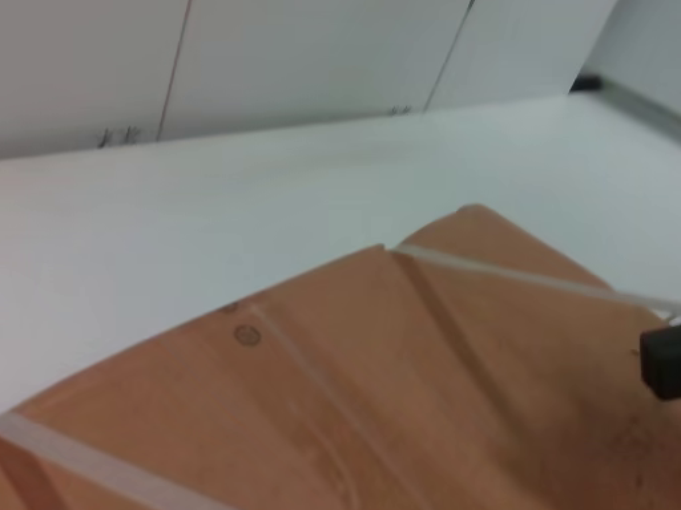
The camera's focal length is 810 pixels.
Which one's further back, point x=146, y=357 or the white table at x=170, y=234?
The white table at x=170, y=234 is farther.
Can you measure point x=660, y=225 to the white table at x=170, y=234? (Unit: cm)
45.3 cm
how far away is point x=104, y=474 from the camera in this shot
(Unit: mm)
I'd say 341 mm.
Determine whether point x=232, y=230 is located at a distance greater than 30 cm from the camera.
yep
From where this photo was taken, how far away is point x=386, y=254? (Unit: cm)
Its depth is about 54.7 cm.
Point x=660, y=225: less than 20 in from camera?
nope
